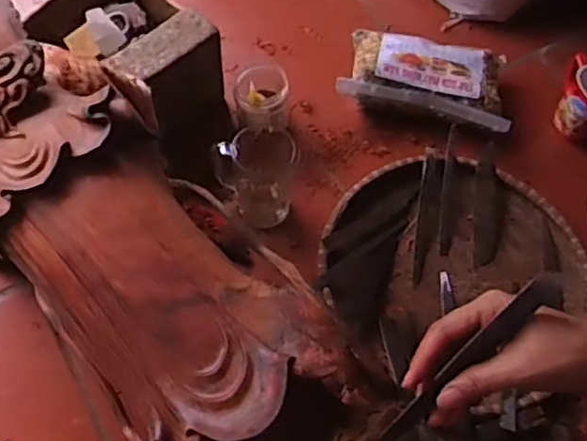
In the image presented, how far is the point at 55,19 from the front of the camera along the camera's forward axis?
2.841 feet

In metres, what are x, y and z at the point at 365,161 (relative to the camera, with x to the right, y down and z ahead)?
(0.099, -0.081, 0.881)

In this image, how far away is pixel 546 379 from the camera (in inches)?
15.36

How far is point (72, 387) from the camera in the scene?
0.72 m

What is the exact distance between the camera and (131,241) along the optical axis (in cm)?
58.1

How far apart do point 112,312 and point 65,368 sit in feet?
0.69

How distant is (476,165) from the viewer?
85.8cm

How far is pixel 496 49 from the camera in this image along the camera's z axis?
40.14 inches

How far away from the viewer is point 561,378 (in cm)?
39.2

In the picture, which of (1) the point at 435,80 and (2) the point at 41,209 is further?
(1) the point at 435,80

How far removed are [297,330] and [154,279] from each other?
135mm

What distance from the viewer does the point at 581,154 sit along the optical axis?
886 millimetres

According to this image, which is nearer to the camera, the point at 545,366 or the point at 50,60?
the point at 545,366

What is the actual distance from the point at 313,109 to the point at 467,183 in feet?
0.80

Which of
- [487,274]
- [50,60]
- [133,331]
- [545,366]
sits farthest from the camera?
[487,274]

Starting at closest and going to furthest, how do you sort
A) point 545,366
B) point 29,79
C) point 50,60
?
point 545,366 → point 29,79 → point 50,60

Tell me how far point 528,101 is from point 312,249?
0.41 meters

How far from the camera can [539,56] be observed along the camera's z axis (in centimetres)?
95.0

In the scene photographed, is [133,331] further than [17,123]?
No

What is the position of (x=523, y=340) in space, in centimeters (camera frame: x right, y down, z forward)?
(14.6, 7.6, 40.4)

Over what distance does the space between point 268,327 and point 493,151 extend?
47.6 cm

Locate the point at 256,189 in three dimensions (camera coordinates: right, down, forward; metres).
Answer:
(-0.045, -0.038, 0.796)

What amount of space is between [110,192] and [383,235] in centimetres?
35.5
